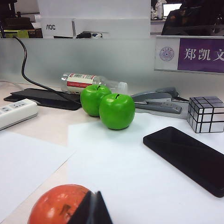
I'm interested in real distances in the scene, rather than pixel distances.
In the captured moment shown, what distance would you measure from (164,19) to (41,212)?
3954 mm

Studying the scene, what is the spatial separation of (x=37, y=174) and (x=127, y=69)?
391mm

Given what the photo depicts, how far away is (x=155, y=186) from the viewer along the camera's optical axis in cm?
31.6

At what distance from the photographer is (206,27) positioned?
73.4 centimetres

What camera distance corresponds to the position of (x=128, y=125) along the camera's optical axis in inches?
19.01

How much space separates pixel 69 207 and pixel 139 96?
15.04 inches

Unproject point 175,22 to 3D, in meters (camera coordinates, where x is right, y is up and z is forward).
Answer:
(0.779, 1.096, 2.620)

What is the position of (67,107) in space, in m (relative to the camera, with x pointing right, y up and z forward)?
(-0.121, 0.012, 0.580)

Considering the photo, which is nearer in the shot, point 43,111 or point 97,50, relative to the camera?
point 43,111

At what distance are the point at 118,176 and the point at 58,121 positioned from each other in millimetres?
245

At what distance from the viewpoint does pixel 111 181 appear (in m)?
0.33

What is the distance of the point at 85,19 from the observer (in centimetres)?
77.7

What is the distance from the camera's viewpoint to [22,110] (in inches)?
20.46

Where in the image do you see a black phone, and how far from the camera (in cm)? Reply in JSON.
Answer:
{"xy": [195, 160], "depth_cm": 34.7}

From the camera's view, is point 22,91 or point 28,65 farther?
point 28,65

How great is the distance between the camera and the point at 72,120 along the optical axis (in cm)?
52.1

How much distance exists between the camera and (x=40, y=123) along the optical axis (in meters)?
0.52

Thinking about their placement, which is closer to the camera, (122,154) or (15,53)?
(122,154)
